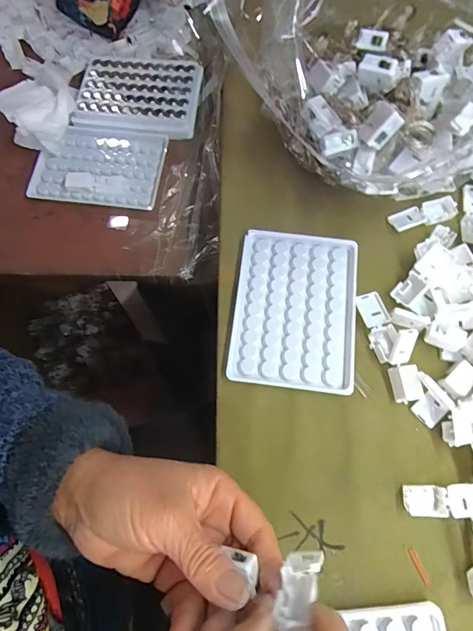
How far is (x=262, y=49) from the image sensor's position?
302 millimetres

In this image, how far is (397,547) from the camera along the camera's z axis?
0.276 m

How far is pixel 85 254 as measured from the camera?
398 millimetres

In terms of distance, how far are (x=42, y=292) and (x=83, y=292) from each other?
0.093 meters

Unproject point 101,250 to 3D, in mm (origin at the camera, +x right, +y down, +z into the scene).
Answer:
(-130, -62, 401)

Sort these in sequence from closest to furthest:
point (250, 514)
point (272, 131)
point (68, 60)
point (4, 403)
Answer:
point (250, 514) → point (4, 403) → point (272, 131) → point (68, 60)

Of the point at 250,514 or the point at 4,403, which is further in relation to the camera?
the point at 4,403

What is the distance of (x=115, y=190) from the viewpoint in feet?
1.346

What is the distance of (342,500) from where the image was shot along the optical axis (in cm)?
28.6

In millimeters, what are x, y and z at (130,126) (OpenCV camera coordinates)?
(-109, -196, 430)

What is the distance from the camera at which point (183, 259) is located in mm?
396

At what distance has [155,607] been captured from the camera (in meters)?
0.380

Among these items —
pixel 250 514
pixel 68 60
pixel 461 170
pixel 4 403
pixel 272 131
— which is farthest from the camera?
pixel 68 60

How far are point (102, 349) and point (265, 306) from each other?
767mm

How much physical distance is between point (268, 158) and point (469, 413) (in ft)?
0.881

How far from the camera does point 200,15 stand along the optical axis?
1.539ft

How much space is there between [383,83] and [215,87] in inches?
7.06

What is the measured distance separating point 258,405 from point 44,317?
86.7 centimetres

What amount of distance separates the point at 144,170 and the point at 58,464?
0.294 meters

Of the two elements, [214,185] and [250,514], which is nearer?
[250,514]

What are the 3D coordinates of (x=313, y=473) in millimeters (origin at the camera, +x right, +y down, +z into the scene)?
(54, 111, 291)

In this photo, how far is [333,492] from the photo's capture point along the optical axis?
28.8cm

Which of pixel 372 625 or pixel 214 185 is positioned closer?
pixel 372 625
